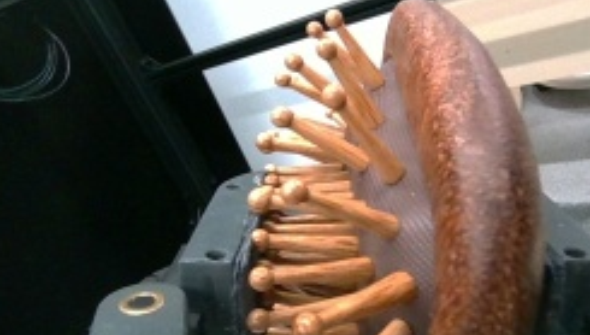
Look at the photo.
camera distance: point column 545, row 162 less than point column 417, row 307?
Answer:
No
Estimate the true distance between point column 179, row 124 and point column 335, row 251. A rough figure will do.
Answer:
1.5 metres
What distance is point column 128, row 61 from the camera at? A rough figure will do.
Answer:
1.4 metres
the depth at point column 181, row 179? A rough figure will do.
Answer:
1.5 metres
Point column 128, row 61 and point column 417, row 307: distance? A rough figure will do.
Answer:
1.4 metres
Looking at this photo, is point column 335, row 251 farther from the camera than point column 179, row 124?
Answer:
No
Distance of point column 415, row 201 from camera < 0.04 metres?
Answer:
No
